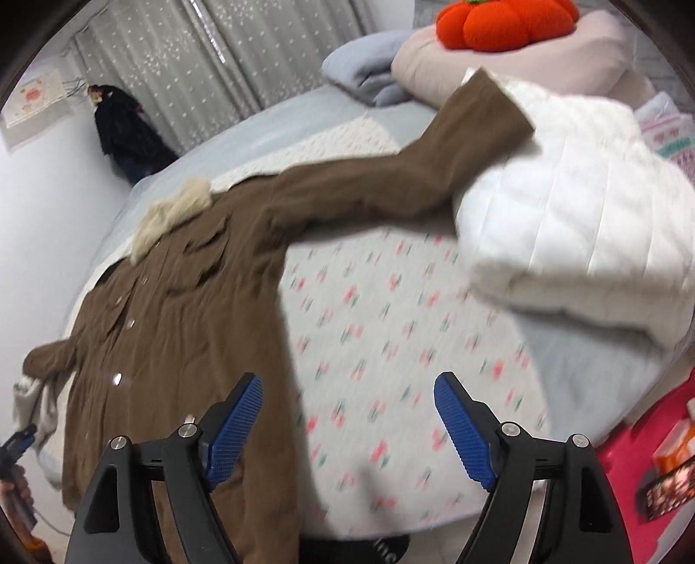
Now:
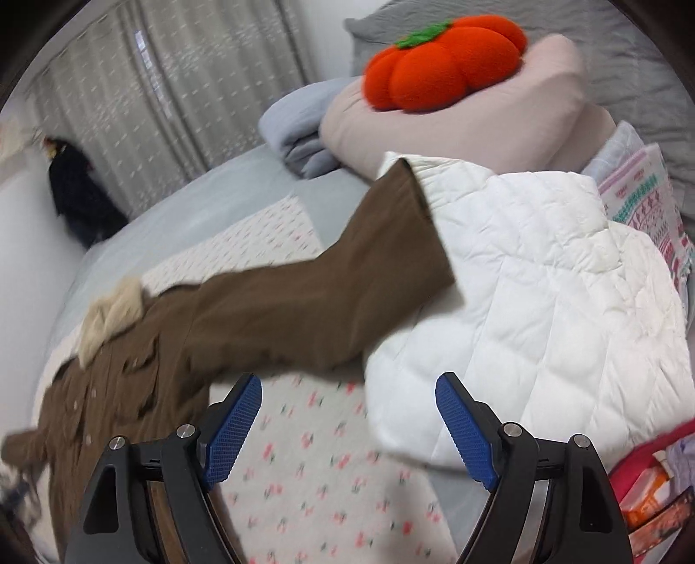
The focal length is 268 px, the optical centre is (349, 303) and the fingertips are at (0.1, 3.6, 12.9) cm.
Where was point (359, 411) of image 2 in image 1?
[448, 255]
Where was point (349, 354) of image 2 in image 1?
[443, 195]
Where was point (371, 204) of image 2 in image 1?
[456, 100]
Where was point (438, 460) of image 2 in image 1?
[536, 268]
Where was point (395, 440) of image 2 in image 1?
[496, 250]
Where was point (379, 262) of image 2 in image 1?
[468, 132]
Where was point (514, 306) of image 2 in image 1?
[578, 160]
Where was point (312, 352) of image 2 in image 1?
[406, 200]
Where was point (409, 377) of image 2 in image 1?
[505, 196]
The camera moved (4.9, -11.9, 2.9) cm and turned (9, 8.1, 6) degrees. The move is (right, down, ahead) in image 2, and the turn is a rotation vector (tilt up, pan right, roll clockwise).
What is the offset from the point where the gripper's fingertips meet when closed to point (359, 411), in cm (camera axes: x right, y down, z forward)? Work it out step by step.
In image 1: (448, 255)
Lens distortion: too large to triangulate
Depth ≈ 24.9 cm
Right of the camera ≈ 1.0 cm
Down from the camera ≈ 10.7 cm
Offset = (right, down, depth) - fingertips = (1.0, 10.7, 24.9) - (0.1, 3.6, 12.9) = (0.9, 7.1, 12.0) cm
Would closing now pinch that exact spot? no
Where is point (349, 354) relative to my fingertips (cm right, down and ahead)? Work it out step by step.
In image 1: (443, 195)
Lens distortion: too large to triangulate
Depth ≈ 23.9 cm
Right of the camera = (x - centre x) · depth / focal length = (349 - 349) · 23.9 / 268 = 0.0 cm
Down from the camera = (y - centre y) · depth / focal length = (354 - 303) · 23.9 / 268 = 4.5 cm
Offset = (right, down, depth) - fingertips = (0.0, 4.5, 23.9) - (0.1, 3.6, 12.9) = (-0.1, 0.9, 11.0) cm
Would closing now pinch that exact spot? no
